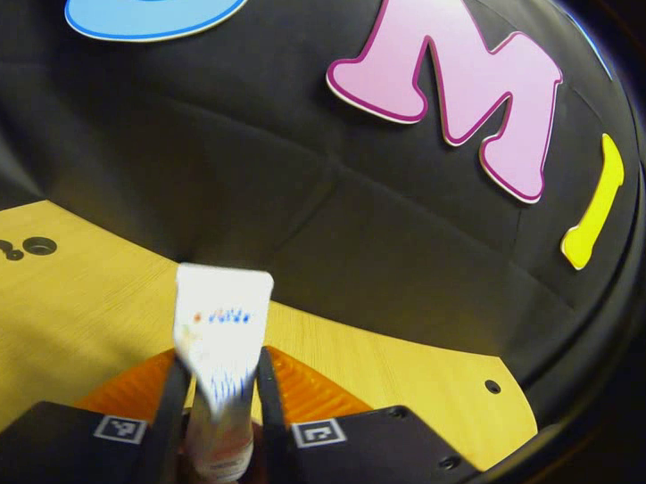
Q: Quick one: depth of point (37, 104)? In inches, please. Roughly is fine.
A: That's 8 inches.
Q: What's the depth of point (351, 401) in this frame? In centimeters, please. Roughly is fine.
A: It's roughly 9 centimeters from the lens.
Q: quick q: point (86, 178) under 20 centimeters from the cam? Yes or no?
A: no
